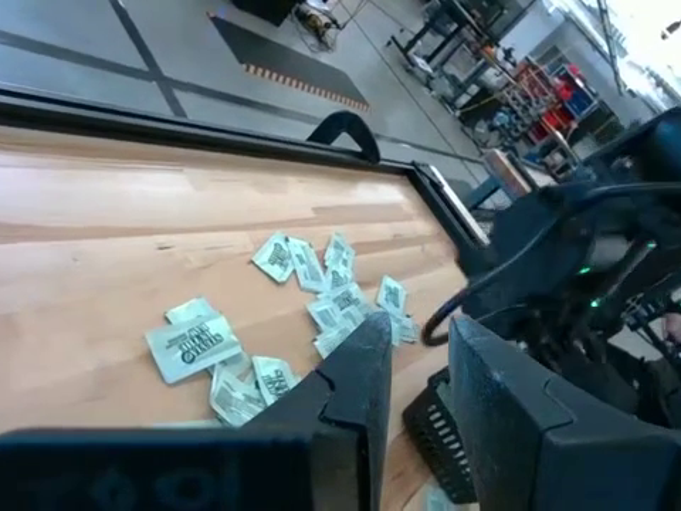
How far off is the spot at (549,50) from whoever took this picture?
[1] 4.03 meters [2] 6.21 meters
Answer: [1] 4.03 meters
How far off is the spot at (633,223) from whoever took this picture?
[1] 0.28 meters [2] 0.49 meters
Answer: [1] 0.28 meters
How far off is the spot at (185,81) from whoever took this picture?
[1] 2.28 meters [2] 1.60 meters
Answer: [1] 2.28 meters
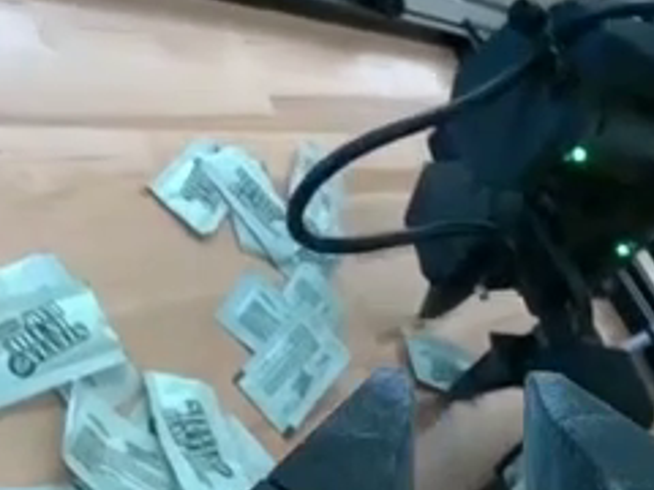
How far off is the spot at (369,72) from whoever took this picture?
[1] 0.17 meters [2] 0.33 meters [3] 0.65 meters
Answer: [3] 0.65 meters
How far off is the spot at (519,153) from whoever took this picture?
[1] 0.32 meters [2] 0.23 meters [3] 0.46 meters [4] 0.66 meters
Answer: [1] 0.32 meters
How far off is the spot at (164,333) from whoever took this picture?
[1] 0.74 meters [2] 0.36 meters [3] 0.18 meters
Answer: [2] 0.36 meters
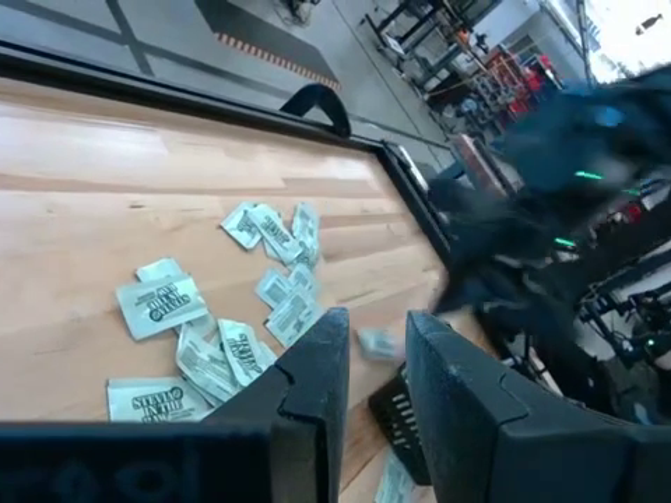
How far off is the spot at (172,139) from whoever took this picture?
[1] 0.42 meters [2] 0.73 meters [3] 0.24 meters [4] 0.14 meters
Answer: [1] 0.42 meters
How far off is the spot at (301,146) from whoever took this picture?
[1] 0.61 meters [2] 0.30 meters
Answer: [1] 0.61 meters
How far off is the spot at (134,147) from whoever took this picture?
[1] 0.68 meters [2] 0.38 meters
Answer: [2] 0.38 meters
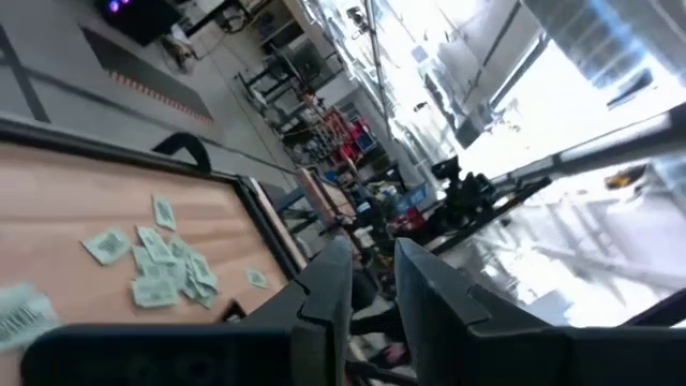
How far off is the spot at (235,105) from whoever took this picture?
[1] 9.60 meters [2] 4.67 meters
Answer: [2] 4.67 meters
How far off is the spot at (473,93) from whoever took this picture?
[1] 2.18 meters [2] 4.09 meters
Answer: [2] 4.09 meters
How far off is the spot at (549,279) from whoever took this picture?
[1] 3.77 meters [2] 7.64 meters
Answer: [1] 3.77 meters
